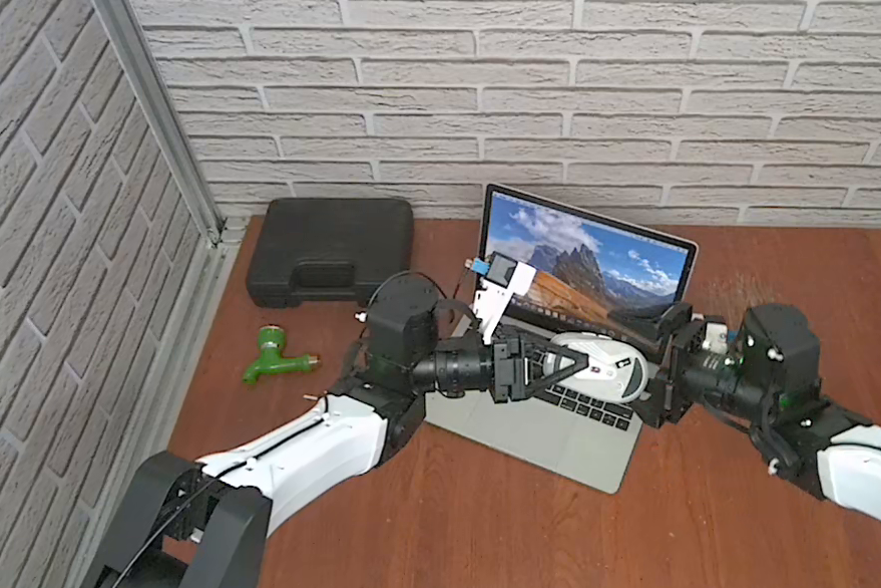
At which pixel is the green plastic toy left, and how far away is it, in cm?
(273, 358), 104.3 cm
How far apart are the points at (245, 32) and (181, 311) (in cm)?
45.3
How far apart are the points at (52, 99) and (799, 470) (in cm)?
90.3
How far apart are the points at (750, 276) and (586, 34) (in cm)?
46.1
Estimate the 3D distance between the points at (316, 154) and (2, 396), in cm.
56.2
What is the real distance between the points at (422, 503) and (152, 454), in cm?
38.6
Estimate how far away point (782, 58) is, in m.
1.031
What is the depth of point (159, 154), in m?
1.106
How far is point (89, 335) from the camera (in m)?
0.926
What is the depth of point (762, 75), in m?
1.053
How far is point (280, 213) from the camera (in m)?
1.171
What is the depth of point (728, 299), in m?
1.143
